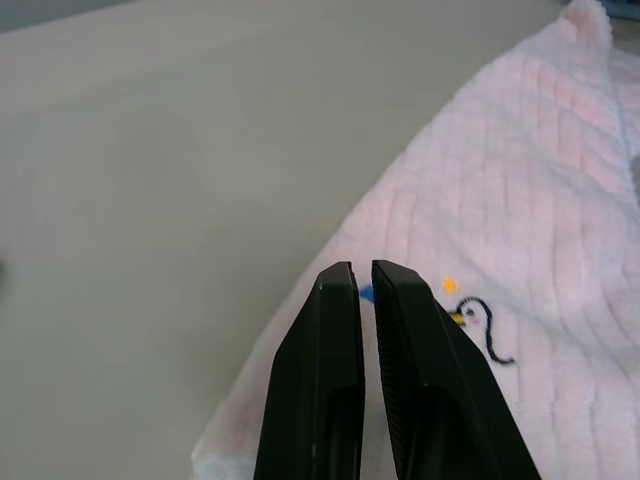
Out of the spot at pixel (473, 302) and the spot at pixel (569, 230), closest to the camera is the spot at pixel (473, 302).
Of the spot at pixel (422, 356) and the spot at pixel (373, 237), the more remote from the camera is the spot at pixel (373, 237).
Relative to the camera, the spot at pixel (589, 298) sits at a depth of 159 mm.
The spot at pixel (557, 379) lies at roughly 128 mm from the camera.
From the lens, the spot at pixel (348, 301) is about 75 mm away.
The actual distance between the spot at pixel (569, 230) and the spot at pixel (373, 237) is close to 90 mm.
